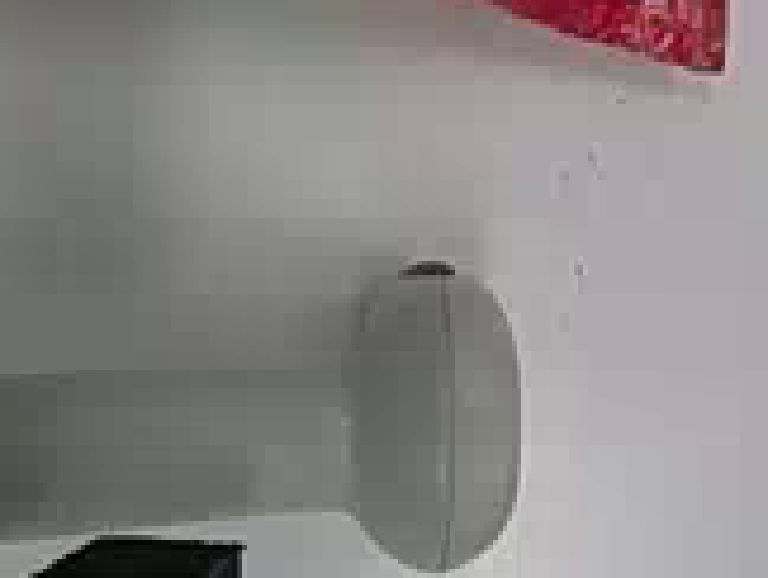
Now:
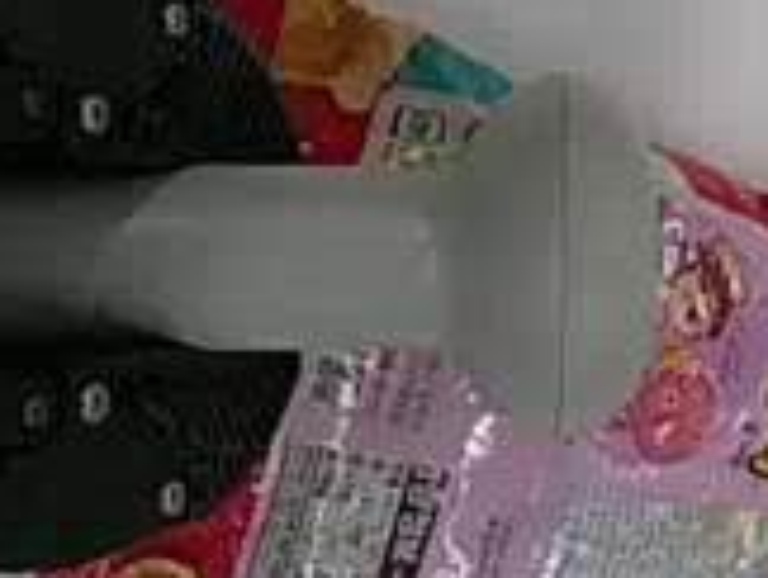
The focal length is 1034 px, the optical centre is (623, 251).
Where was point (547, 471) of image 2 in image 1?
out of view
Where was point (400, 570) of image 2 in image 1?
out of view
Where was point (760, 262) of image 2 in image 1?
out of view
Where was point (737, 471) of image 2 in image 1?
out of view
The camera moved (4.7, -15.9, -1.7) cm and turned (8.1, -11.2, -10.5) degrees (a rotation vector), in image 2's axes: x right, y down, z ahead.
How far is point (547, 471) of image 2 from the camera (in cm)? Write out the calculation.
Match in image 1: out of view, so can't triangulate
Estimated depth ≈ 26.5 cm
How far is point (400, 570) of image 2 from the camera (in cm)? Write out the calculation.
Match in image 1: out of view, so can't triangulate
Estimated depth ≈ 24.3 cm
